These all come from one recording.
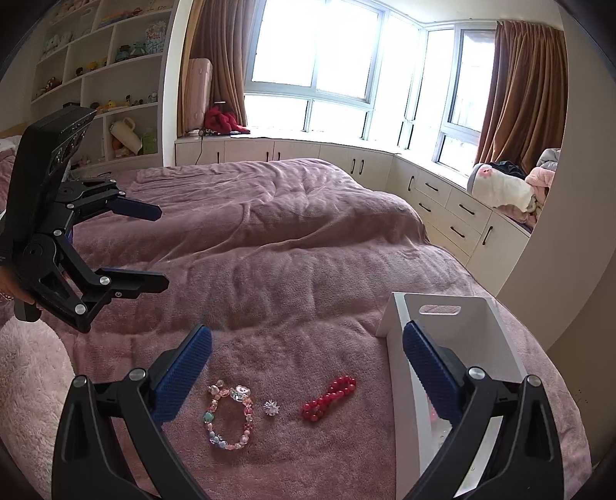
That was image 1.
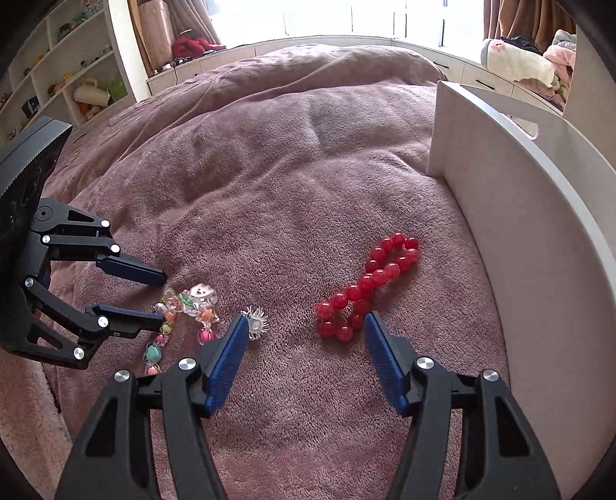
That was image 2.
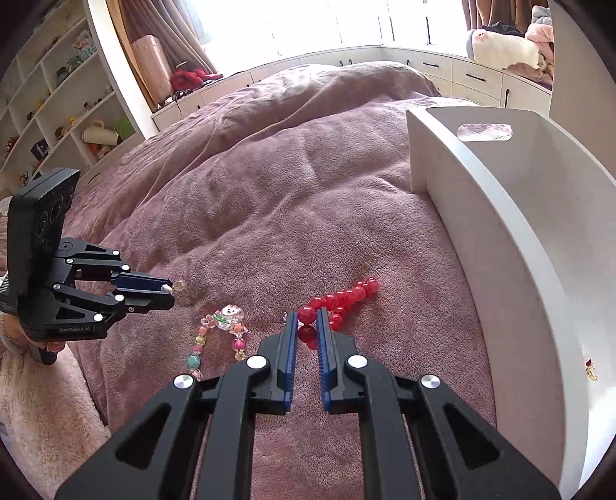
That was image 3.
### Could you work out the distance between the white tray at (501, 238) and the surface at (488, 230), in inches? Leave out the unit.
0.7

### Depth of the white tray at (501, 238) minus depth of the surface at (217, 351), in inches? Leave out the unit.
-3.3

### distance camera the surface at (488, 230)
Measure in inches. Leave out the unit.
4.2

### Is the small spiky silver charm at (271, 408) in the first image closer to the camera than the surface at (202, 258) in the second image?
no

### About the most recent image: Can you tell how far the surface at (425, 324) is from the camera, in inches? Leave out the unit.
5.9

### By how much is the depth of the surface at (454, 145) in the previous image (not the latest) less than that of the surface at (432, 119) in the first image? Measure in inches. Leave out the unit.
73.3

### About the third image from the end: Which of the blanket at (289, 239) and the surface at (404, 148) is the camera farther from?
surface at (404, 148)

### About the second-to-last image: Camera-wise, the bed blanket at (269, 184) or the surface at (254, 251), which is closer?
surface at (254, 251)

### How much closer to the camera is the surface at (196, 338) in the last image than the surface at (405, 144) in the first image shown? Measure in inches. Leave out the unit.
90.0

